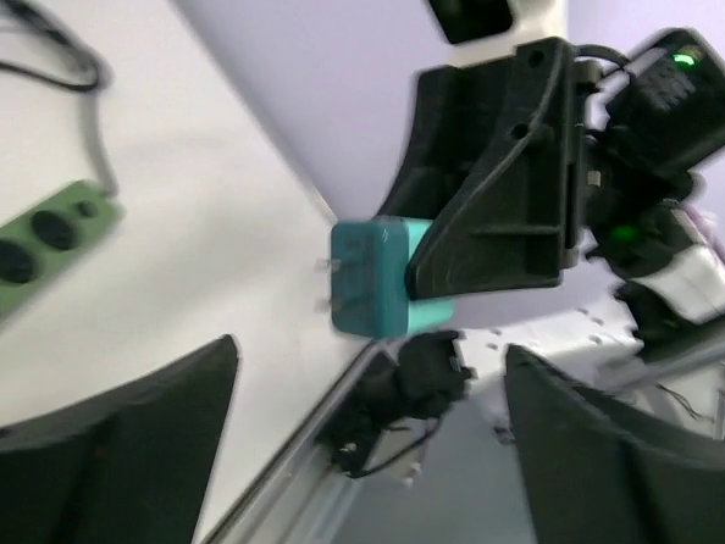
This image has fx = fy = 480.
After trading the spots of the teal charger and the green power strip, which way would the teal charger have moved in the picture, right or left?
left

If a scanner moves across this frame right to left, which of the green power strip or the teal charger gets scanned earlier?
the teal charger

